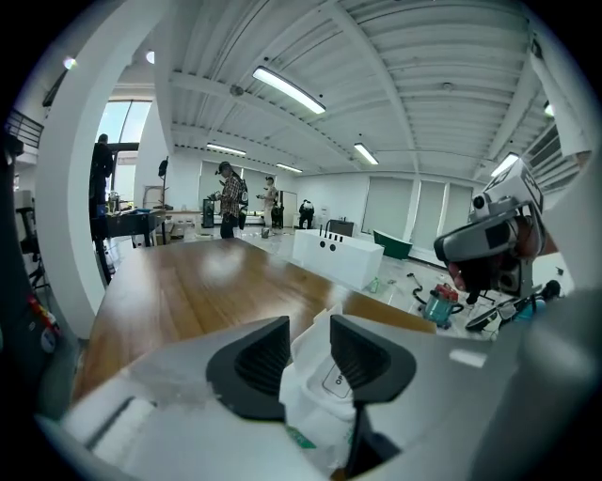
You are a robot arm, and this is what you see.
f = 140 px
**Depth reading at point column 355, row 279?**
Roughly 1.98 m.

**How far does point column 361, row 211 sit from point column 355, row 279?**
Roughly 3.39 m.

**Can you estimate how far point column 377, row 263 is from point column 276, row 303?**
Roughly 2.22 m.

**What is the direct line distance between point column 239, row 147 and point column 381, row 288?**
Roughly 5.11 m.

